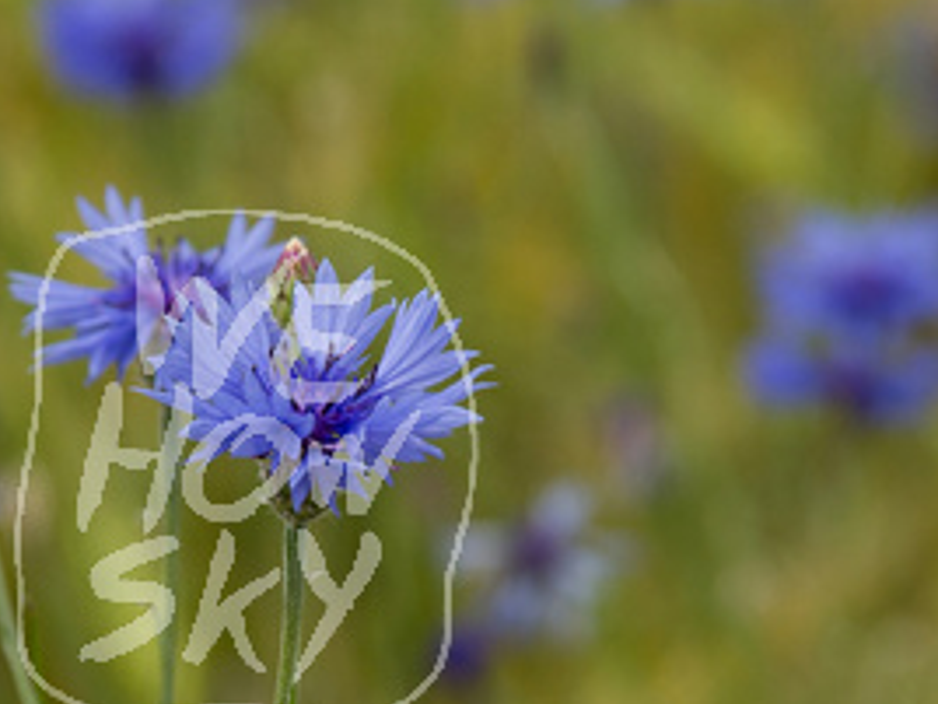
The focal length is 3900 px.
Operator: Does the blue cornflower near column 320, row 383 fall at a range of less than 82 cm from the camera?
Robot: yes
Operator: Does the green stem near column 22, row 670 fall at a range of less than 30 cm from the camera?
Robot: no
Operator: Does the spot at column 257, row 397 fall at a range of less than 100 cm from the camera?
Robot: yes
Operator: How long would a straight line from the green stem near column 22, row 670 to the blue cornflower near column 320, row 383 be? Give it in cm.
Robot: The distance is about 6.5 cm.
